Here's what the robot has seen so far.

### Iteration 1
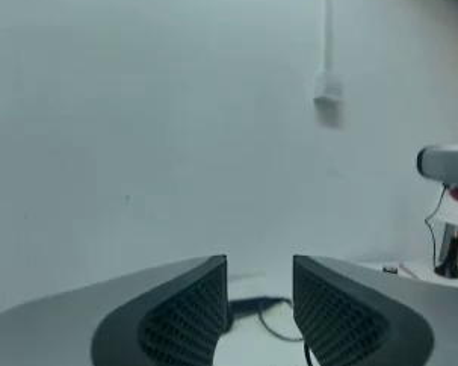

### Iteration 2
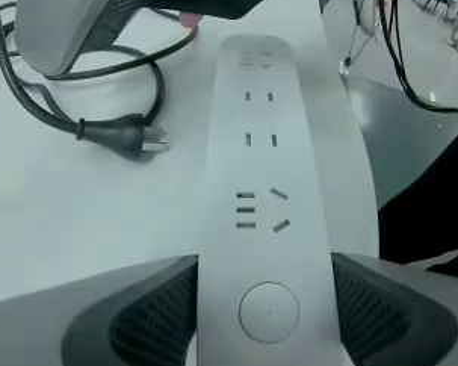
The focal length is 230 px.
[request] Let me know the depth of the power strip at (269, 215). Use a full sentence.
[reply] From where the picture was taken, the power strip at (269, 215) is about 100 millimetres away.
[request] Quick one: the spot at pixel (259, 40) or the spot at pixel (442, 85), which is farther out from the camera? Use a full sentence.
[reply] When the spot at pixel (442, 85) and the spot at pixel (259, 40) are compared by camera distance, the farther is the spot at pixel (442, 85).
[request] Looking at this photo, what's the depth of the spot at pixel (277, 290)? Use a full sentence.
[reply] In camera coordinates, the spot at pixel (277, 290) has a depth of 88 millimetres.
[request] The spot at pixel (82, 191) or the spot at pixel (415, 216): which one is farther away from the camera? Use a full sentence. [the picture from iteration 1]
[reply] Of the two, the spot at pixel (82, 191) and the spot at pixel (415, 216), the farther is the spot at pixel (415, 216).
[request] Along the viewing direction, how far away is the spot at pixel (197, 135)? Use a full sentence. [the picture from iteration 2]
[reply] The scene depth at the spot at pixel (197, 135) is 157 millimetres.
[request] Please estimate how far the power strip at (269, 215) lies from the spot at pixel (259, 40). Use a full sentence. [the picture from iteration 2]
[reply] The distance separating the power strip at (269, 215) and the spot at pixel (259, 40) is roughly 113 millimetres.
